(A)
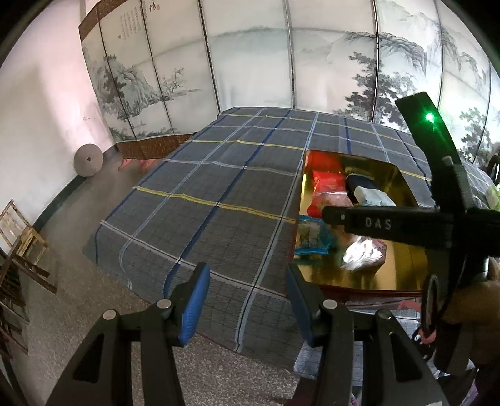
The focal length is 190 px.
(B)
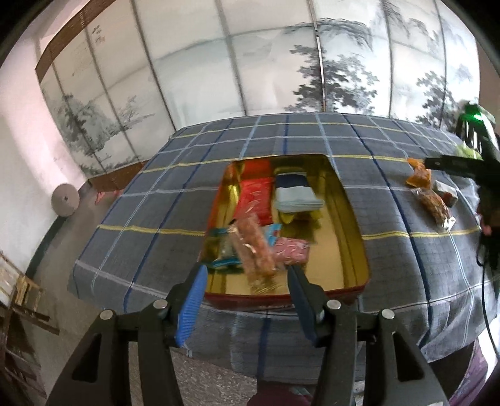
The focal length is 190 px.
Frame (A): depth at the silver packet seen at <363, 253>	181 mm
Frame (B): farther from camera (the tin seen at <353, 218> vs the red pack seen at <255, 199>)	the red pack
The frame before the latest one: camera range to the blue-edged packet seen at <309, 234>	217 mm
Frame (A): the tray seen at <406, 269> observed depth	180 mm
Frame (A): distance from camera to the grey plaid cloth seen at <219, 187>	330 mm
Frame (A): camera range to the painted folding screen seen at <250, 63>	868 mm
